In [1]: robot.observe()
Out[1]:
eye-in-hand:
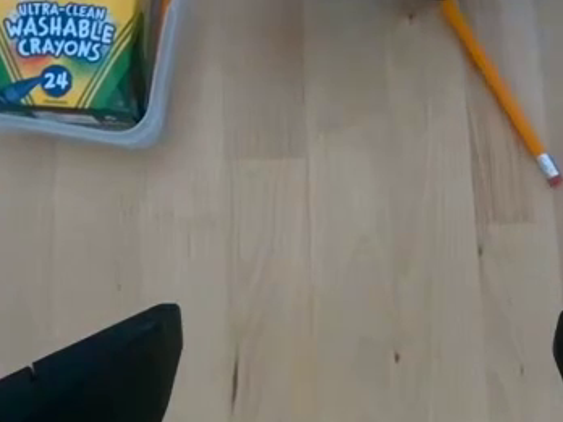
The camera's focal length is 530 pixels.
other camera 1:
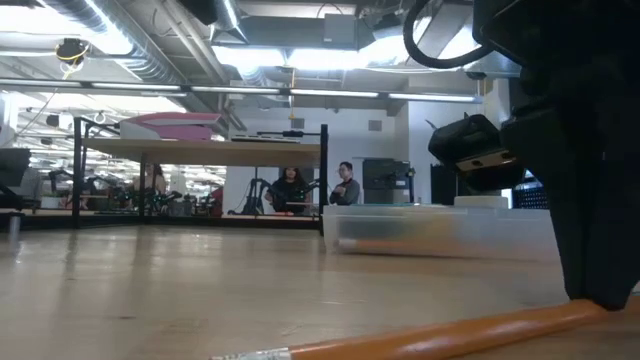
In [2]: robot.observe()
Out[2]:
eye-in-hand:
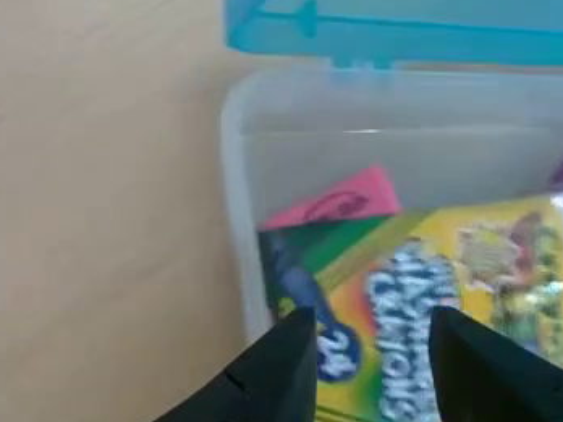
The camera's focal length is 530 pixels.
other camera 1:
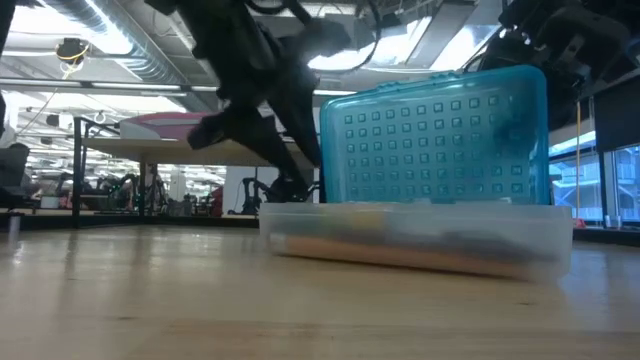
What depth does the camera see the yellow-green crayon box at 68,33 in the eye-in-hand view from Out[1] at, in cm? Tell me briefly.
Roughly 27.3 cm.
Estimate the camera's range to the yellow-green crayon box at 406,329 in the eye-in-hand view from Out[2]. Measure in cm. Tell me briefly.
Roughly 15.2 cm.
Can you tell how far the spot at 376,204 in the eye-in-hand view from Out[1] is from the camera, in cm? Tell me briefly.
Depth: 29.0 cm.
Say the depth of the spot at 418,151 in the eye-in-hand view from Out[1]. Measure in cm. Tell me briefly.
29.5 cm, roughly.
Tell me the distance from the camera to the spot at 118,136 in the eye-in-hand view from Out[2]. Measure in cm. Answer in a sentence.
Its depth is about 16.9 cm.
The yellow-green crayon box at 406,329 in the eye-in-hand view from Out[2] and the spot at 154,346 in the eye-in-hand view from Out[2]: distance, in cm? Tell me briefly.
Estimated: 7.7 cm.
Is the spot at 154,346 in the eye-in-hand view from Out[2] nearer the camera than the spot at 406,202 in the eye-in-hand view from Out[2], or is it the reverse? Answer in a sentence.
It looks like the spot at 154,346 in the eye-in-hand view from Out[2] is nearer.
